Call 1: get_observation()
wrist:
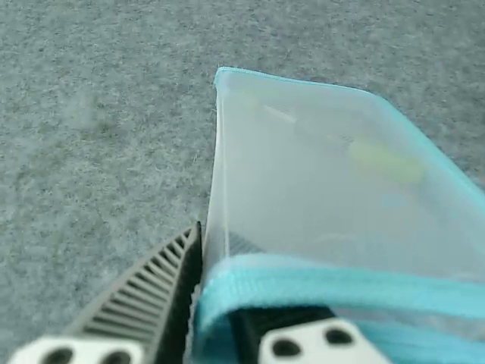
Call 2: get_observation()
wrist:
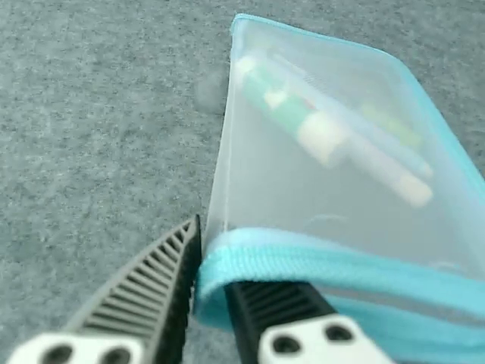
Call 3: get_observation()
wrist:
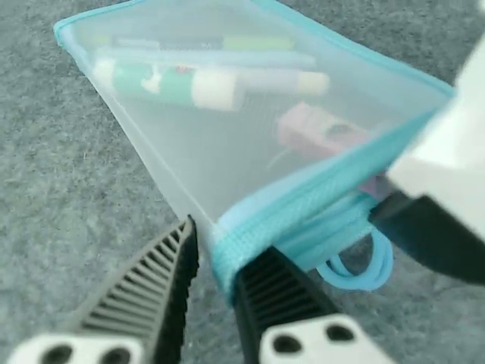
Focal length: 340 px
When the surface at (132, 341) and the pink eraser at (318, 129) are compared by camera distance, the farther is the pink eraser at (318, 129).
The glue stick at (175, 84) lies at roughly 7.4 inches from the camera.
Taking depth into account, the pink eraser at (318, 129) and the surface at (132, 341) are 5.6 inches apart.
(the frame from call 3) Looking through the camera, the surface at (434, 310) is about 6.5 inches away.
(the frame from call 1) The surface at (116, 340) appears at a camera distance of 2.4 inches.
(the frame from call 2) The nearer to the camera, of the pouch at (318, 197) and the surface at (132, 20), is the pouch at (318, 197).
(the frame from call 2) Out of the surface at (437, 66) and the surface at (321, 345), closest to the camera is the surface at (321, 345).
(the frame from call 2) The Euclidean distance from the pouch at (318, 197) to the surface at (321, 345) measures 4.6 inches.
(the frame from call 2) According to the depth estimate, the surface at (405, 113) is 8.2 inches from the camera.
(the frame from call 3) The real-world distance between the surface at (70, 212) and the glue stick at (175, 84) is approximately 3.5 inches.
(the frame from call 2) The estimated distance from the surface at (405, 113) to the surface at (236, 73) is 4.2 inches.
